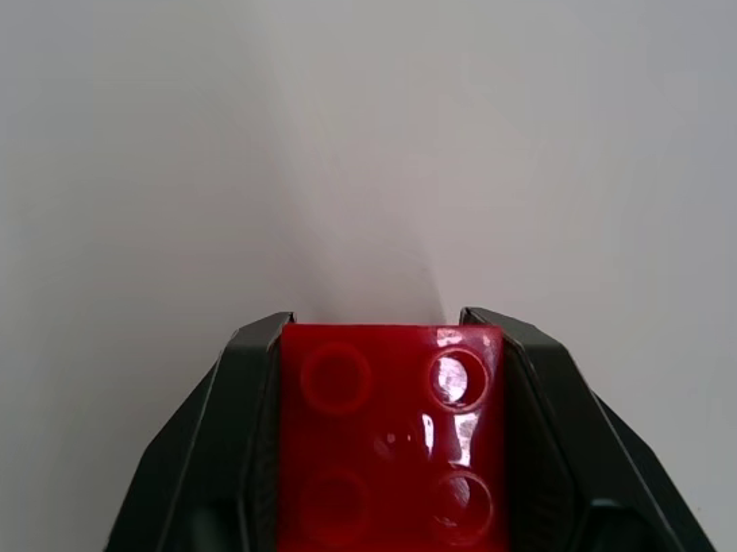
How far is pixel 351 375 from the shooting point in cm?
7.3

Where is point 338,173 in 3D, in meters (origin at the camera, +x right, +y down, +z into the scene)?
(-0.007, -0.023, 0.121)

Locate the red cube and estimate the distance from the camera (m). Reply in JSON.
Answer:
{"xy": [389, 439], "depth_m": 0.072}

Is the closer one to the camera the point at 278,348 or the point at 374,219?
the point at 278,348

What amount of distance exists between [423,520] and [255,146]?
86 mm

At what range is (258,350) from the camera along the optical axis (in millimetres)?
71

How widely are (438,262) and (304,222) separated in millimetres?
30

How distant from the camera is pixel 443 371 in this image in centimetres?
7.4

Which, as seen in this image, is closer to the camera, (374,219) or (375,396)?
(375,396)

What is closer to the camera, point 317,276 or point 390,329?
point 390,329

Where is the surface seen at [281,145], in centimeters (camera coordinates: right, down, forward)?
(-2.0, -3.0, 12.1)

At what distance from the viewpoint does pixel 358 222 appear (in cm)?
11.8

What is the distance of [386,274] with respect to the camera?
4.53 inches

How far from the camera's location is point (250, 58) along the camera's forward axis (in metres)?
0.122

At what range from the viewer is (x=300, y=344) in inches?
2.92

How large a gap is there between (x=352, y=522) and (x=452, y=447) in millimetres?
17

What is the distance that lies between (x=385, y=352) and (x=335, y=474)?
0.058ft

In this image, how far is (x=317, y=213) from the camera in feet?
0.385
